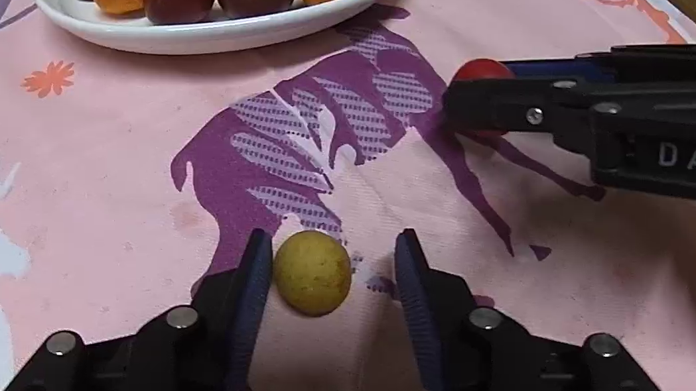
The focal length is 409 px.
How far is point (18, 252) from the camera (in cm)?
12.3
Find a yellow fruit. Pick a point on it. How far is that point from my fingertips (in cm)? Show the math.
Where the fingertips would meet: pixel (331, 248), depth ≈ 13.1 cm
Yellow fruit: pixel (313, 272), depth ≈ 11.5 cm
Ahead = object depth − fingertip depth = 11.5 − 13.1 = -1.6 cm
Right of the fingertips ≈ -0.5 cm
Down from the fingertips ≈ 0.4 cm
Distance = √(ahead² + right² + down²) = √((-1.6)² + (-0.5)² + 0.4²) = 1.7 cm
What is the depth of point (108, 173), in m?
0.150
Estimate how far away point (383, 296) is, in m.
0.131
